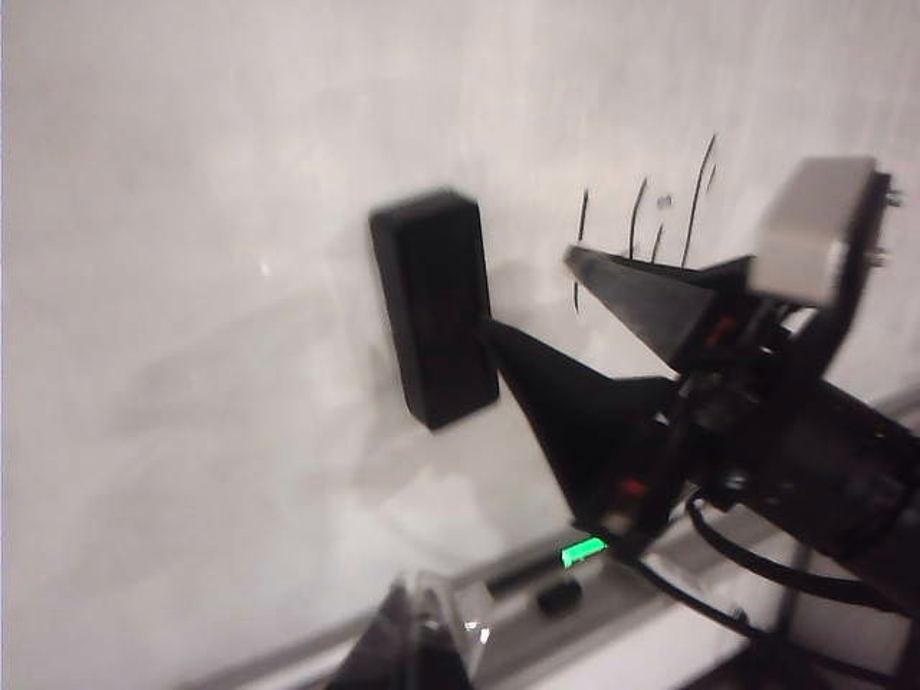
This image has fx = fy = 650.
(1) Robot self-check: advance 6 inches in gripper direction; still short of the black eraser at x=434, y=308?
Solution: Yes
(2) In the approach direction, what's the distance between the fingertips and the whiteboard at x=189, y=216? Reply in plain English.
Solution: 8.1 inches forward.
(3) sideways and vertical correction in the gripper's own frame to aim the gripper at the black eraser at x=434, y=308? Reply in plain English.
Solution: Shift 0.5 inches left and 2.7 inches down.
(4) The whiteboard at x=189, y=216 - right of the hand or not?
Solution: No
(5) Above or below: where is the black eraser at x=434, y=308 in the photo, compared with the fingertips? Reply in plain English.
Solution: The black eraser at x=434, y=308 appears above the fingertips in the photo.
